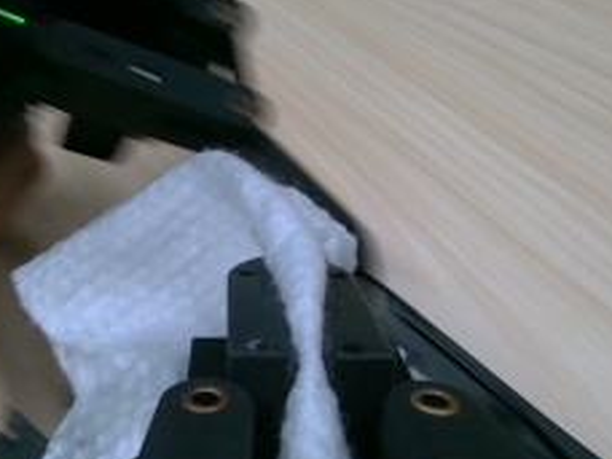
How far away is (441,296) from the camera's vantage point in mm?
171

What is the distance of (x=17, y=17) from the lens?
110 mm

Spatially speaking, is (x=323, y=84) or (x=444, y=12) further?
(x=444, y=12)

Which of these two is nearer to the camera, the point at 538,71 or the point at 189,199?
the point at 189,199

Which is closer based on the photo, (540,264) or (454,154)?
(540,264)

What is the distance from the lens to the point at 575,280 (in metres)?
0.173

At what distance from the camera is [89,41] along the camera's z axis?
11.4 centimetres

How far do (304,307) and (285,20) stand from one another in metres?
0.218

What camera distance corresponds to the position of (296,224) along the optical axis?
9.3 cm

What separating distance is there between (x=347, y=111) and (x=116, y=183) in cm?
9.1

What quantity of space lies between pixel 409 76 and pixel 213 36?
12.0 cm

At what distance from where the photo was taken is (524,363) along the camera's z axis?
156 mm

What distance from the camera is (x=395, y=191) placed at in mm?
199

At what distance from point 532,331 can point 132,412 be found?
115mm

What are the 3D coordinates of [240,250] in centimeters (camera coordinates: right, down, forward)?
(-1.1, 0.3, 9.2)

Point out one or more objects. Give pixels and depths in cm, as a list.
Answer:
- white wipe (170, 304): 9.0 cm

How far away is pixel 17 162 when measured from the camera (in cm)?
15.2

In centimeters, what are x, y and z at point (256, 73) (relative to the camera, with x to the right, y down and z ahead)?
(-2.2, -6.5, 24.8)
